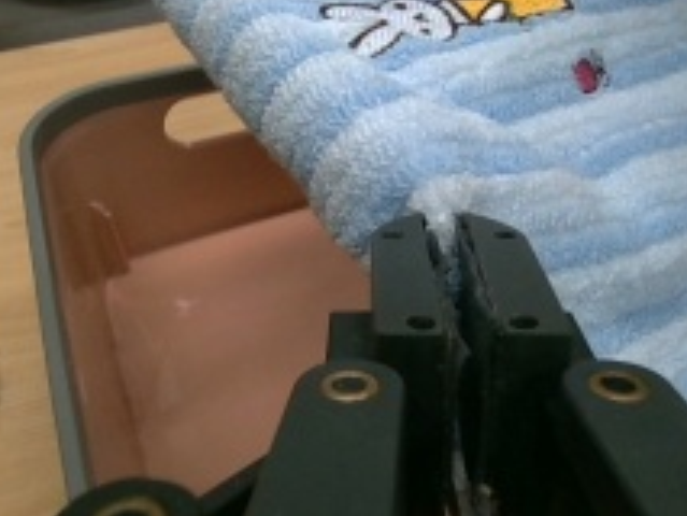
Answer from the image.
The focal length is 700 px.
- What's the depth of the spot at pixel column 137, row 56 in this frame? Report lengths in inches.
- 18.6 in
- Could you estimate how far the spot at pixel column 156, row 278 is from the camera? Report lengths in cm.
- 32.4 cm
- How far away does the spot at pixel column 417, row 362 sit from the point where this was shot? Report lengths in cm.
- 7.7 cm
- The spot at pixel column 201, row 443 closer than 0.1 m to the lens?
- nope
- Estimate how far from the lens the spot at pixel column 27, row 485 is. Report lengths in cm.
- 25.7 cm
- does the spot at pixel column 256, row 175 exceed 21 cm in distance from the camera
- yep
